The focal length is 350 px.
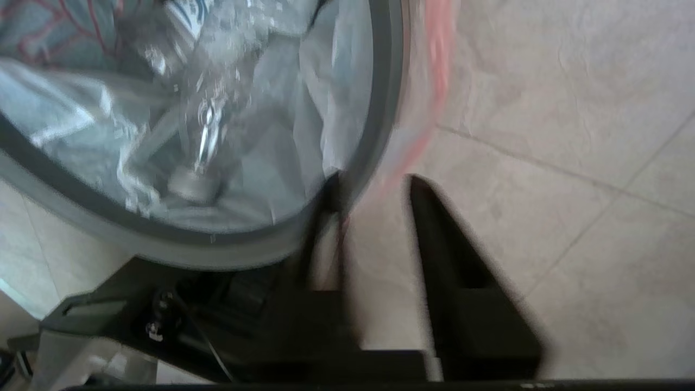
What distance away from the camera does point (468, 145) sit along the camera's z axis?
0.434m

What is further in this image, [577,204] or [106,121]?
[577,204]

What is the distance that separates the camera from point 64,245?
0.736 meters

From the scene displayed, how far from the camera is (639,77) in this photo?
35.3 centimetres

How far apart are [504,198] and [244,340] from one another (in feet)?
1.244

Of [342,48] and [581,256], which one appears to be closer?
[342,48]

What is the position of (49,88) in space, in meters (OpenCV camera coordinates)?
(-0.172, -0.062, 0.203)

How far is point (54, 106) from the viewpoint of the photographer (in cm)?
20.9

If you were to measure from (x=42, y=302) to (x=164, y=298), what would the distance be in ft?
2.492

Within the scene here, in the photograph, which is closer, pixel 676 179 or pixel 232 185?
pixel 232 185

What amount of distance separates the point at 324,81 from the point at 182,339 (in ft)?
1.170

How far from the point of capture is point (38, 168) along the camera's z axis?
222mm

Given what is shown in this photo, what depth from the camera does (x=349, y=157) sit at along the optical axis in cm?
18.6

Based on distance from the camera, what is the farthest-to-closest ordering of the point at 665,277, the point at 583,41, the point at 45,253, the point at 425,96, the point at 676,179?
the point at 45,253 → the point at 665,277 → the point at 676,179 → the point at 583,41 → the point at 425,96

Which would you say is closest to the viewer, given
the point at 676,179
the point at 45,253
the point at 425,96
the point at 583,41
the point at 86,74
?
the point at 425,96

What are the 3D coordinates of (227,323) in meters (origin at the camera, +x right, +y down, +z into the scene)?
(-0.150, 0.163, 0.441)

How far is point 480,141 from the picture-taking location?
42.8 centimetres

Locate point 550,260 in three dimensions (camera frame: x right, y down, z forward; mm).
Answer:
(296, 95, 500)

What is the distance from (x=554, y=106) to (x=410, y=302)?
383 millimetres

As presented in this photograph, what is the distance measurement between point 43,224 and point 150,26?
69.5cm

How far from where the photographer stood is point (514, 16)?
34.8cm

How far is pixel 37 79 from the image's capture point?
201 mm

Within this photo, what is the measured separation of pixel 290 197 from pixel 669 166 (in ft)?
1.451
